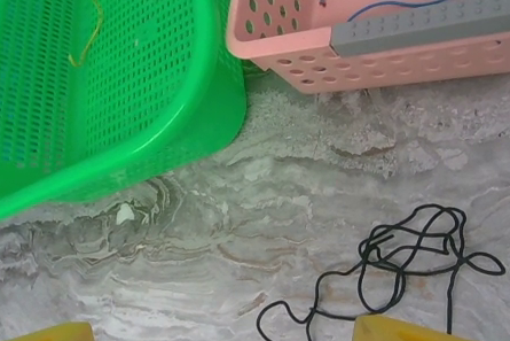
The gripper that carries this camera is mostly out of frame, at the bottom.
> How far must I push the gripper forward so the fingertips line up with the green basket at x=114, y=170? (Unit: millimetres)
Close to 172mm.
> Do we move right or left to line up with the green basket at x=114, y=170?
Looks like left.
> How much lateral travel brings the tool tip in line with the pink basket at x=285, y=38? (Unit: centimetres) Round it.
For the pink basket at x=285, y=38: 3cm to the right.
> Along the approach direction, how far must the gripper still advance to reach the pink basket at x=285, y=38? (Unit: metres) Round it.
0.16m or so.
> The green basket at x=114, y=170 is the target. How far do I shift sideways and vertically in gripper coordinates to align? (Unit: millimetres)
The sideways and vertical offset from the gripper's axis to the green basket at x=114, y=170 is 62mm to the left and 42mm down.
